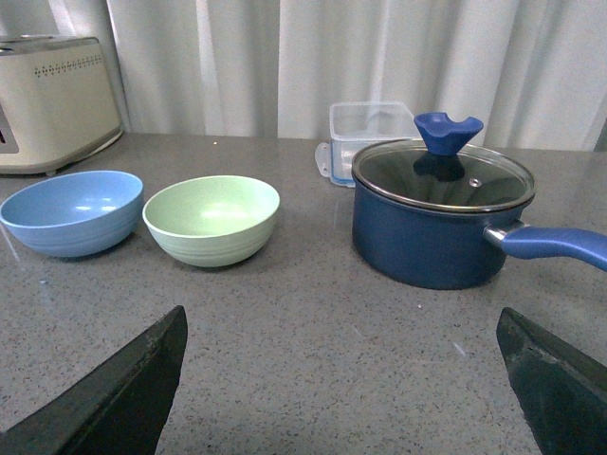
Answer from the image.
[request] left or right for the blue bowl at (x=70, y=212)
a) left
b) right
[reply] a
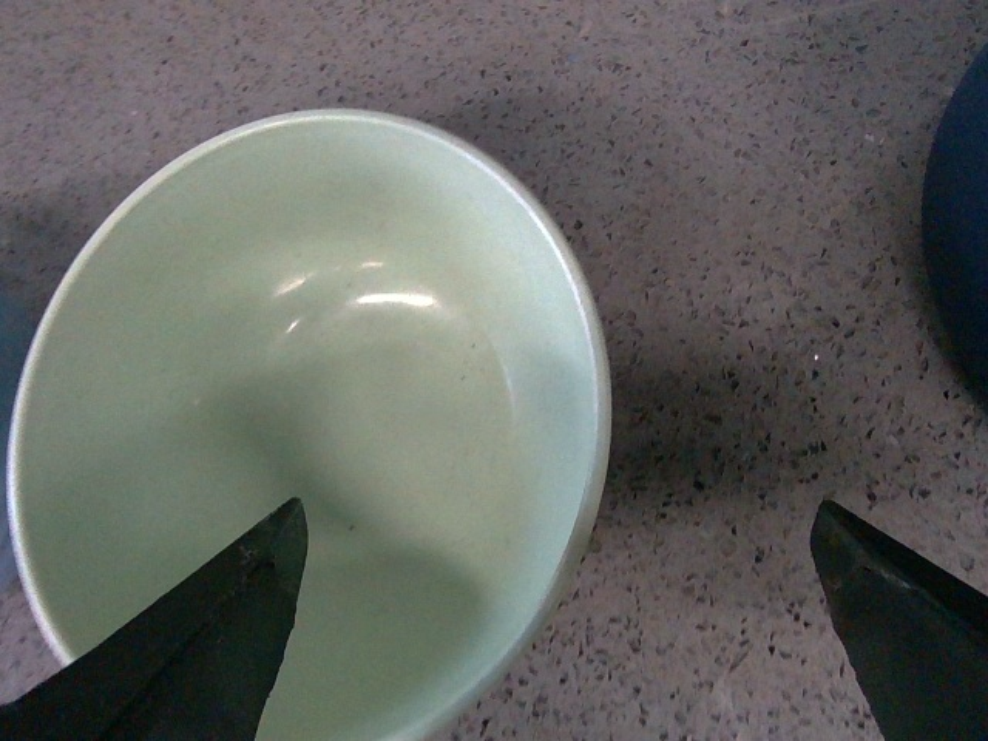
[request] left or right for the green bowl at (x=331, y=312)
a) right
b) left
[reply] b
